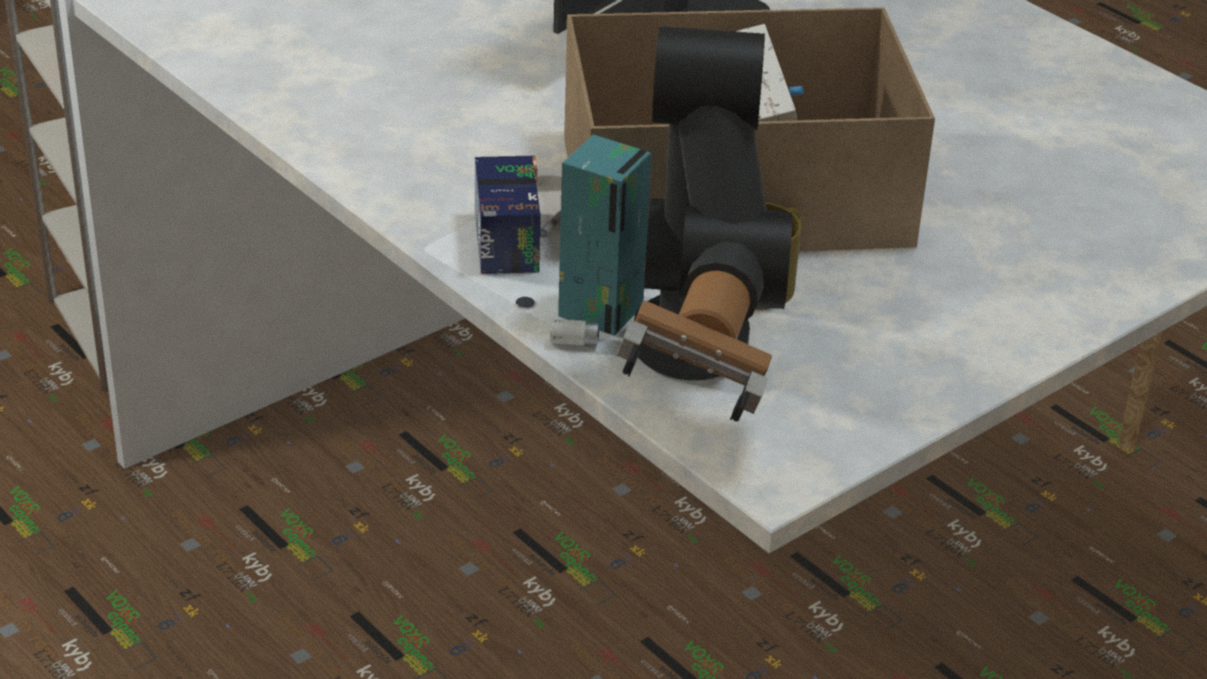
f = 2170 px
the box at <507, 214> range from camera: 7.8 feet
depth order the spot at pixel <646, 121> vs the battery at <574, 332> - farther: the spot at pixel <646, 121>
the coin at <525, 302> range from camera: 7.7 feet
closer: the spot at pixel <929, 83> or the spot at pixel <865, 182>: the spot at pixel <865, 182>
farther-by the spot at pixel <967, 460> vs the spot at pixel <752, 92>: 4.7 feet
depth to the spot at pixel <764, 105>: 7.9 feet
